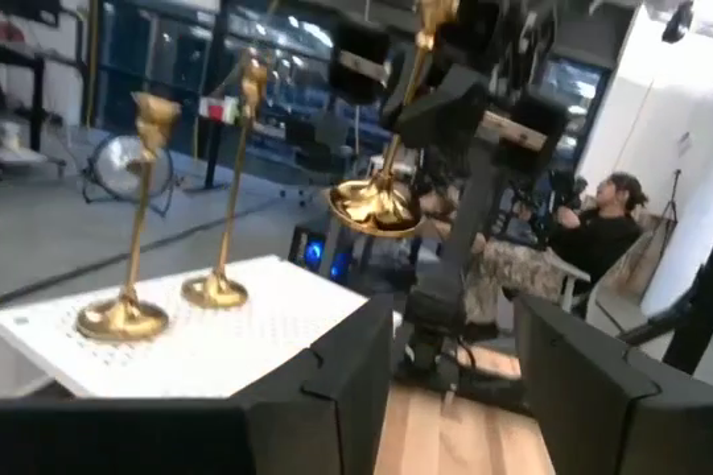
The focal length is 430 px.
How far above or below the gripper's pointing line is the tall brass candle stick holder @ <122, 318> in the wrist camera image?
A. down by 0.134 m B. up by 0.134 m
A.
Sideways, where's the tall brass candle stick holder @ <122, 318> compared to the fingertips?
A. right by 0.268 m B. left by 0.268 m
B.
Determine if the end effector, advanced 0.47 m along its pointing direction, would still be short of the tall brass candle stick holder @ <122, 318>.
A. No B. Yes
A.
